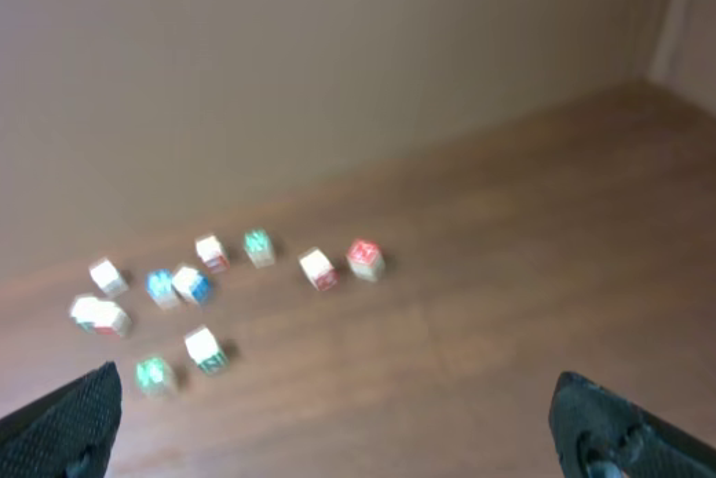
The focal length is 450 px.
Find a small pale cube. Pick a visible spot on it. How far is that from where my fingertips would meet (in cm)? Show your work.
Where the fingertips would meet: pixel (334, 392), depth ≈ 9.5 cm
Small pale cube: pixel (106, 276), depth ≈ 64.4 cm
Ahead = object depth - fingertip depth = 64.4 - 9.5 = 54.9 cm
Right of the fingertips ≈ -33.2 cm
Down from the fingertips ≈ 3.4 cm
Distance = sqrt(ahead^2 + right^2 + down^2) = sqrt(54.9^2 + (-33.2)^2 + 3.4^2) = 64.2 cm
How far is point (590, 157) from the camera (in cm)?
61.6
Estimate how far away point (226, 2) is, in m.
0.528
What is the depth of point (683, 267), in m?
0.468
